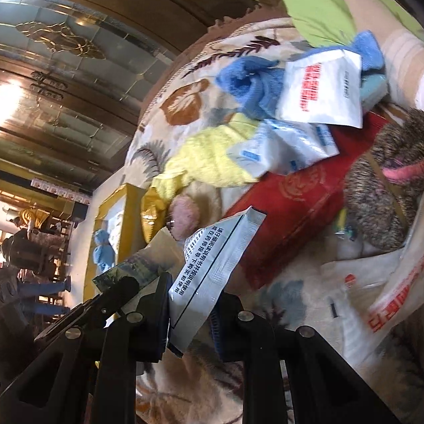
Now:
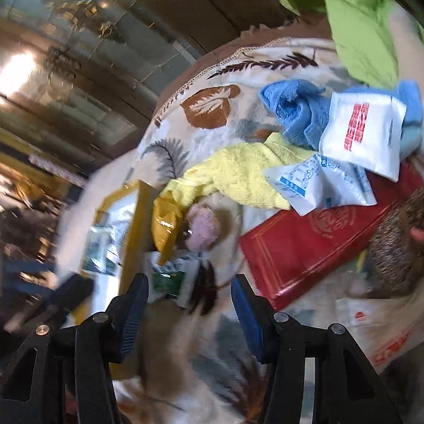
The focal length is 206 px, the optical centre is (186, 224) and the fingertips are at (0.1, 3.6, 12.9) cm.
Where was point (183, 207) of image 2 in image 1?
[167, 200]
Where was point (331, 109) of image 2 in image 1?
[285, 77]
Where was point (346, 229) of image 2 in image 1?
[318, 189]
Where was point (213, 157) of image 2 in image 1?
[183, 147]
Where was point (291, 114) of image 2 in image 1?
[247, 91]
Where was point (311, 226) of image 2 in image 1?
[282, 193]
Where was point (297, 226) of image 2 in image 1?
[269, 196]
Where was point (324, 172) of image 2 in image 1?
[278, 135]
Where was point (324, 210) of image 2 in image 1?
[292, 175]
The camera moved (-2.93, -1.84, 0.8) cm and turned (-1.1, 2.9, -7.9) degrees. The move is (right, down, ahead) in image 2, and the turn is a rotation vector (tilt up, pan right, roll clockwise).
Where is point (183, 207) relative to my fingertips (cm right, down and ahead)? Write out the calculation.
In image 1: (167, 200)
Lens distortion: small
Without the rotation = (167, 200) rotated by (1.1, -2.9, 7.9) degrees = (160, 193)
Shift in x = 160 - 183 = -23 px
Pixels from centre = 160 - 186 = -26 px
Depth = (focal length * move right - pixels from centre * move ahead) / shift = (206 * (-2.93) - (-26) * 0.8) / (-23) = (-603.58 - (-20.8)) / (-23) = -582.78 / (-23) = 25.3 cm
Right of the camera = (x - centre x) * depth / focal length = (183 - 186) * 25.3 / 206 = -0.4 cm
Down from the camera = (y - centre y) * depth / focal length = (207 - 224) * 25.3 / 206 = -2.1 cm
From the fingertips = (right, down, depth) - fingertips = (-0.4, -2.1, 25.3) - (0.1, 3.6, 12.9) = (-0.5, -5.7, 12.4) cm
Is that point where the fingertips would close? no
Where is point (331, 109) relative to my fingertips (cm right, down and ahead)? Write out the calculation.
In image 1: (285, 77)
Lens distortion: too large to triangulate
Depth by eye ≈ 12.4 cm
Right of the camera ≈ 12.6 cm
Down from the camera ≈ -10.0 cm
From the fingertips = (right, down, depth) - fingertips = (12.6, -10.0, 12.4) - (0.1, 3.6, 12.9) = (12.5, -13.6, -0.5) cm
Is that point where the fingertips would close? no
